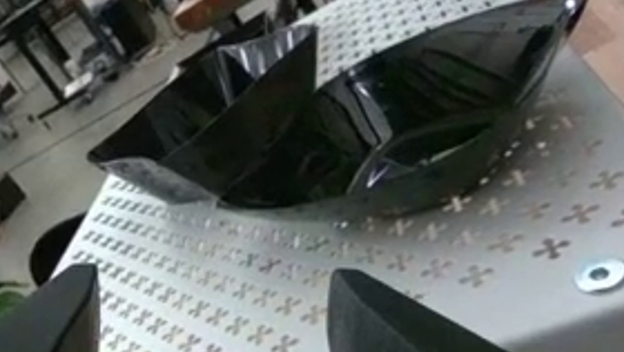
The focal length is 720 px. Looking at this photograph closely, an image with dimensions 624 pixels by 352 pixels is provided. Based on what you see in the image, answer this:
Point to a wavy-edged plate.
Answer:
[337,108]

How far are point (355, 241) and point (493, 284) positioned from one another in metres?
0.061

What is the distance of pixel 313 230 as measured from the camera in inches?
10.53

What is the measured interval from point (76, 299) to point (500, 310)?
12.5cm

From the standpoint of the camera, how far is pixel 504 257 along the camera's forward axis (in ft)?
0.663

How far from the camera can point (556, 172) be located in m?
0.221

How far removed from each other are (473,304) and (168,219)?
0.185 m

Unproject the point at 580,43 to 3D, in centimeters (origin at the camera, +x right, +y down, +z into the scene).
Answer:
(18.6, -9.4, 56.2)

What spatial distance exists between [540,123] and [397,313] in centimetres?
16.8

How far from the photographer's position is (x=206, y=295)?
26.9cm

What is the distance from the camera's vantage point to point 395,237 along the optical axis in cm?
23.8

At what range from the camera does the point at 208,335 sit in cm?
24.7

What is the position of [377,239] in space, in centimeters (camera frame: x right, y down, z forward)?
(2.0, 2.1, 24.2)

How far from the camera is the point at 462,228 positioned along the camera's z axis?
22.2 centimetres

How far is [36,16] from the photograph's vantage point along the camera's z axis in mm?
4123
